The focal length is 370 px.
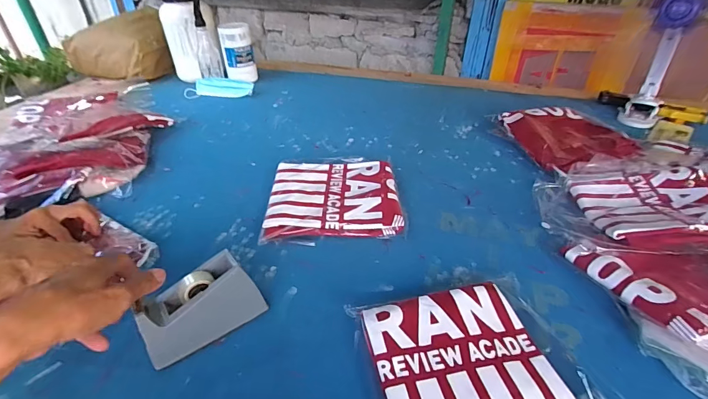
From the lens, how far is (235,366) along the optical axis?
0.432 meters

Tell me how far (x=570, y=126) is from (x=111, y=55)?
55.37 inches

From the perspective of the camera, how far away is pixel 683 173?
0.667m

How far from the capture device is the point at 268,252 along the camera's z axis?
1.909 feet

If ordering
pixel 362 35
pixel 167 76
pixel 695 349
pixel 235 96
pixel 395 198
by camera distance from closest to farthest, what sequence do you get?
pixel 695 349 → pixel 395 198 → pixel 235 96 → pixel 167 76 → pixel 362 35

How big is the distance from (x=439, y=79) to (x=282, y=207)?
96.0cm

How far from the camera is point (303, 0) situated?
1455 mm

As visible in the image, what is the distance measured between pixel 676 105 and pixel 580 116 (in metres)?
0.354

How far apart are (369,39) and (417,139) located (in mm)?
744

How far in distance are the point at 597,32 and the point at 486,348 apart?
121.6 centimetres

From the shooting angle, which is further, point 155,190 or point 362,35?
point 362,35

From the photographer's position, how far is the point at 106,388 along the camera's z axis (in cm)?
41.5

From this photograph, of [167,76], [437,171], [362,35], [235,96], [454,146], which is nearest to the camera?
[437,171]

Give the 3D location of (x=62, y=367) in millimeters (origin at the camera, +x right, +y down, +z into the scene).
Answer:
(-340, 196, 429)

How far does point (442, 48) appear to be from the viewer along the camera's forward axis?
1351 millimetres

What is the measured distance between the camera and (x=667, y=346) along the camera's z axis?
0.438 metres

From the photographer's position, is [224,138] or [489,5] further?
[489,5]

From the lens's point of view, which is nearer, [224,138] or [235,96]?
[224,138]

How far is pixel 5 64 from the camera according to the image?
1235mm

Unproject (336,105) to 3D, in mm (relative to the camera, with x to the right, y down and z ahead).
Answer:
(-50, -275, 1078)

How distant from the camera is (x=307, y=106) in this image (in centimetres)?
106.4

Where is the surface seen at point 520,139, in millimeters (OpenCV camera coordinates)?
(392, -140, 864)

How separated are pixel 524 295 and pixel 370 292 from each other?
21.5 cm
